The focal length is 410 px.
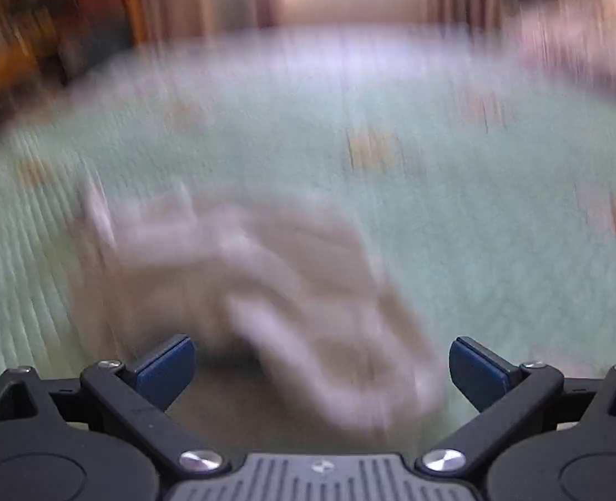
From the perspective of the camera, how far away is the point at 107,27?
6.031ft

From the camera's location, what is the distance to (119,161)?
0.621m

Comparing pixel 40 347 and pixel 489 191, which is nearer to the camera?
pixel 40 347

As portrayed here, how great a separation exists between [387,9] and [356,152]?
2015 mm

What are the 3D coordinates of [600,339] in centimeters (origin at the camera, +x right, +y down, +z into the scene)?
(22.8, 7.2, 26.0)

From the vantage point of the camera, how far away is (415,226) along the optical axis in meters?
0.411

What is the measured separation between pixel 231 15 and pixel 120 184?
76.43 inches

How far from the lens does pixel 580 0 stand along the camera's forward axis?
63.46 inches

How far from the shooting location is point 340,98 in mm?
805

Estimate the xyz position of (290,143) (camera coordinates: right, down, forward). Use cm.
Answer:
(-2.7, -16.3, 61.7)

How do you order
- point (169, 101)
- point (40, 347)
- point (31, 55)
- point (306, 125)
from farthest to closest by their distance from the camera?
1. point (31, 55)
2. point (169, 101)
3. point (306, 125)
4. point (40, 347)

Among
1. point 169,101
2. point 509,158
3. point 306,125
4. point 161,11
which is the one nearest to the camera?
point 509,158

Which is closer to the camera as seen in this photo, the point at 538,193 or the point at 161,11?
the point at 538,193

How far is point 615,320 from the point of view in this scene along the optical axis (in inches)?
10.76

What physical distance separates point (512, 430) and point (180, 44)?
2477 mm

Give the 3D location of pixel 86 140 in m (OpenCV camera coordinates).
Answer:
(-0.454, -0.220, 0.741)

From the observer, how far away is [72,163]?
2.083 ft

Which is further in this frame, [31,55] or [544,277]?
[31,55]

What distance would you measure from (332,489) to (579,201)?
0.510 metres

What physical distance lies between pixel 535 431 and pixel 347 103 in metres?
0.775

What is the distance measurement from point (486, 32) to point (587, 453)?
2.509 meters

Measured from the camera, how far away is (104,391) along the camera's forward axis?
7.7 cm

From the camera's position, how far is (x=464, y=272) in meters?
0.344
